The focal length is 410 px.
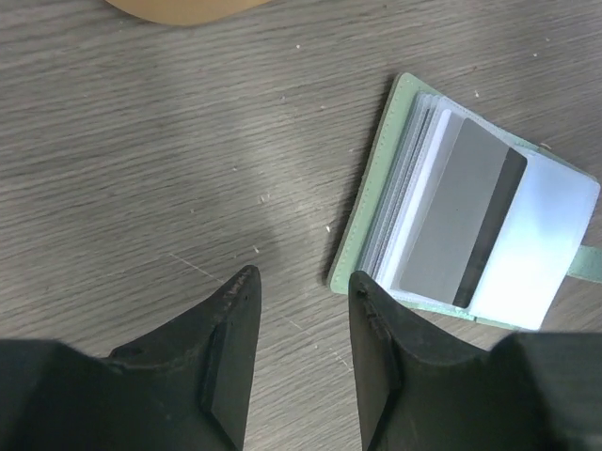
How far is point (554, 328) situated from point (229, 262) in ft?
0.74

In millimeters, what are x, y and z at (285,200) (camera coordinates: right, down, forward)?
(-7, -11, 176)

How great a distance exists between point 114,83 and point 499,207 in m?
0.19

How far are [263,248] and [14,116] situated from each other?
0.10 meters

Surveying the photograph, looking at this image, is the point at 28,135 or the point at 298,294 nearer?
the point at 28,135

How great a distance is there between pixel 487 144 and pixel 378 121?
2.24 inches

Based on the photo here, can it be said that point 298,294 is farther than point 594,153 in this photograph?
No

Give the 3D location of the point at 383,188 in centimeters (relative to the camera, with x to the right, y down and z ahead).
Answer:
(3.9, -1.7, 19.0)

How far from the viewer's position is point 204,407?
70 mm

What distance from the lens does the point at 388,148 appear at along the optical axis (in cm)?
18.8

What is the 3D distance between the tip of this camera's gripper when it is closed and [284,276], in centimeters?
3.4

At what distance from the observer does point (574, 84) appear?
22.9 cm

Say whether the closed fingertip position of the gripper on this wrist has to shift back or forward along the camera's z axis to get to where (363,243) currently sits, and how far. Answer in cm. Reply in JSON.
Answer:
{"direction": "forward", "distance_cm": 3.9}

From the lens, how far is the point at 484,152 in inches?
7.71

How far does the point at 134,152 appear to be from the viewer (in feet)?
0.49

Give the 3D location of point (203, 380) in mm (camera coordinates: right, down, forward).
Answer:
(-17, 27, 70)

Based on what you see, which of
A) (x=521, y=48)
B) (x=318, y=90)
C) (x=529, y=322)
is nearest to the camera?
(x=318, y=90)

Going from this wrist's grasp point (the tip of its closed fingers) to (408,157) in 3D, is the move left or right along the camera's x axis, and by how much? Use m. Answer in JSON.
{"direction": "right", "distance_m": 0.049}

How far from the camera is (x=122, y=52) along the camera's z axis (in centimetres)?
14.2

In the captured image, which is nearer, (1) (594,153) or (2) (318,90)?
(2) (318,90)

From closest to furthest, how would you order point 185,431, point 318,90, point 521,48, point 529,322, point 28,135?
1. point 185,431
2. point 28,135
3. point 318,90
4. point 521,48
5. point 529,322

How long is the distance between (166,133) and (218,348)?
10.0cm

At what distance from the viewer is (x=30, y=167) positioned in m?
0.14

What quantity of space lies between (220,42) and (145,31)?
1.04 inches

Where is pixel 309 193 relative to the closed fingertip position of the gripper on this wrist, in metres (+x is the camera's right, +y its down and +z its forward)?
(0.003, -0.033, 0.030)

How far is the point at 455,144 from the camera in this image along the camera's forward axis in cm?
18.7

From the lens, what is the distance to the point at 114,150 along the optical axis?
0.483 ft
